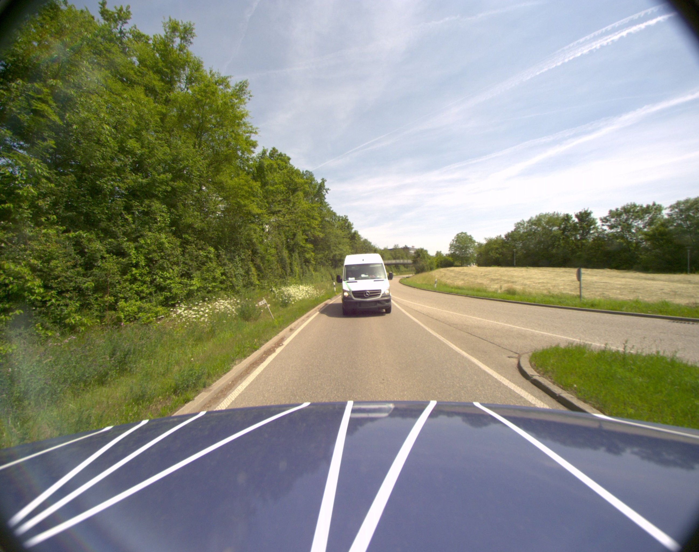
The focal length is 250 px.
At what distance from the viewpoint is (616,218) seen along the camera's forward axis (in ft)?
129

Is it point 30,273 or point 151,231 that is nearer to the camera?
point 30,273

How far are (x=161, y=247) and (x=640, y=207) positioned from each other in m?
59.3

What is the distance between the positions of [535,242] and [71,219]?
6457 cm

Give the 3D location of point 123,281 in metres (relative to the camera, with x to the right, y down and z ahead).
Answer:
(-6.95, 0.09, 7.50)

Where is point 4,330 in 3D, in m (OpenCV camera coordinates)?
(-7.19, 1.08, 5.10)

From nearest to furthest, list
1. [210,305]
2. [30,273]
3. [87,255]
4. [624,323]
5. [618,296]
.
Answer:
1. [30,273]
2. [87,255]
3. [624,323]
4. [210,305]
5. [618,296]

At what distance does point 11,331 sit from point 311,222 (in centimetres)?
2096

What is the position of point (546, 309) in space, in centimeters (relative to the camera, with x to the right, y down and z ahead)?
(850, 135, 1068)

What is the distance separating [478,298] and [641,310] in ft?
21.6

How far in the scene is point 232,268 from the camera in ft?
44.0

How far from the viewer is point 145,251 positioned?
8.24 metres

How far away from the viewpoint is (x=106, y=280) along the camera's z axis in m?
6.94

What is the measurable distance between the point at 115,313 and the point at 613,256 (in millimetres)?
56925

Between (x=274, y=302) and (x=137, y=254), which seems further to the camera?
(x=274, y=302)

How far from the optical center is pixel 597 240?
41.4m

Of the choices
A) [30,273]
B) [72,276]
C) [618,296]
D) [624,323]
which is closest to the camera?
[30,273]

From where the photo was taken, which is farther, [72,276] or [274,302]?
[274,302]

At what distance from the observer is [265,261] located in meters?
17.1

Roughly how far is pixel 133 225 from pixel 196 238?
366 cm

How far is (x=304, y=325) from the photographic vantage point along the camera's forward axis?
343 inches

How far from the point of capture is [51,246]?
5946mm

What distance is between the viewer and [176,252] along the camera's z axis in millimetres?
9646
